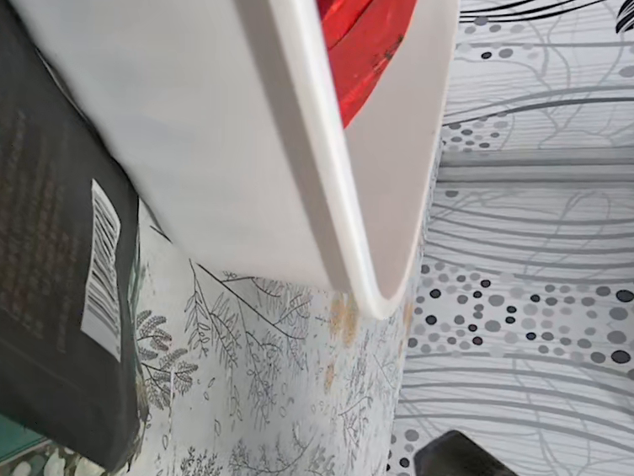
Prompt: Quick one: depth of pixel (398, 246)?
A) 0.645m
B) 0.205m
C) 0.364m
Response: B)

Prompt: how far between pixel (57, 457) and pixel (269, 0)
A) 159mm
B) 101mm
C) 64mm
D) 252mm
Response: B)

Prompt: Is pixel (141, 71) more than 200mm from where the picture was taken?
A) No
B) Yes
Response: A)

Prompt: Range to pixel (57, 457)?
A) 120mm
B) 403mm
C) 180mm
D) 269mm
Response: A)

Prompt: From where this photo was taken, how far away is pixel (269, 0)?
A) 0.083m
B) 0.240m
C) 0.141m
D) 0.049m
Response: A)

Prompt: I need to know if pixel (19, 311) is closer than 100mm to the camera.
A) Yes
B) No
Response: A)

